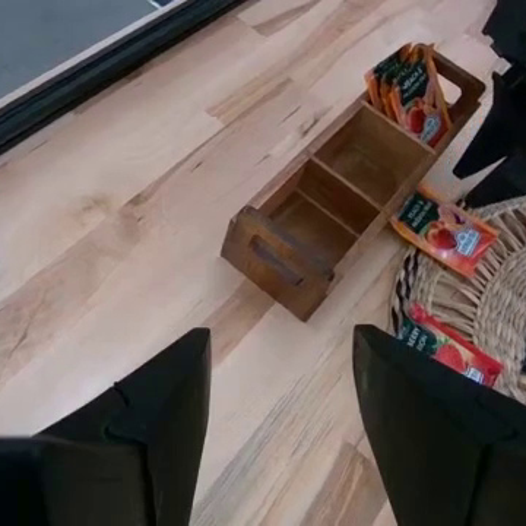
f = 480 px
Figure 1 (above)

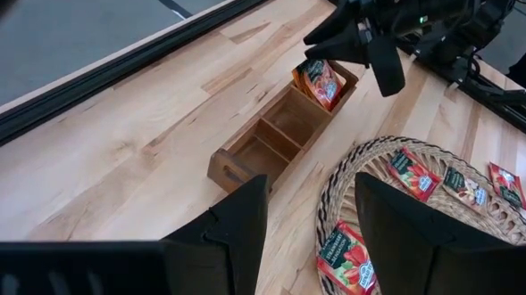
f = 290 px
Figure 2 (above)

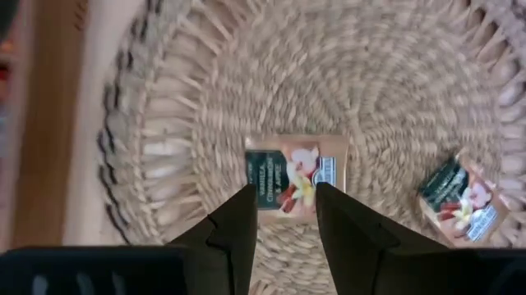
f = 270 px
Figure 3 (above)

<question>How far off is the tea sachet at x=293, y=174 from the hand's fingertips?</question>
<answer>approximately 8.4 cm</answer>
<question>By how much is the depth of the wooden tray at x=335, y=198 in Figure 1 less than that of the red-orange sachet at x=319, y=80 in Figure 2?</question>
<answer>5.9 cm</answer>
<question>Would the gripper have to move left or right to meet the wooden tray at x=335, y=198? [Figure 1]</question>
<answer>right</answer>
